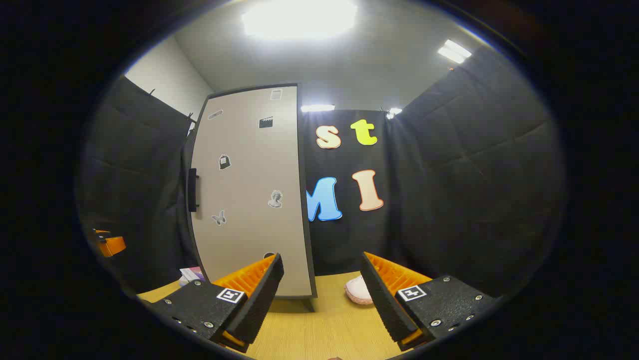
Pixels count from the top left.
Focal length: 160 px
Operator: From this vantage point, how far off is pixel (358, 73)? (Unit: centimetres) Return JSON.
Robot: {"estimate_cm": 181.4}
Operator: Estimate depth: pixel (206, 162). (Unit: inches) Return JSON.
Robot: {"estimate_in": 16.9}
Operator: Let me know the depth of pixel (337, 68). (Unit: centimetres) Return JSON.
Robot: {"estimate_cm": 176.4}
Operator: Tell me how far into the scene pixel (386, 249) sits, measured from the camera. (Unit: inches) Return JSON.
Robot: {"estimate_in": 36.5}
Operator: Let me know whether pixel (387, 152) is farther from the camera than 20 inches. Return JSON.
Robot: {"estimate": true}
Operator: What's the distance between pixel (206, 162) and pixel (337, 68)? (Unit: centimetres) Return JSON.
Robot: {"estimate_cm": 237.5}
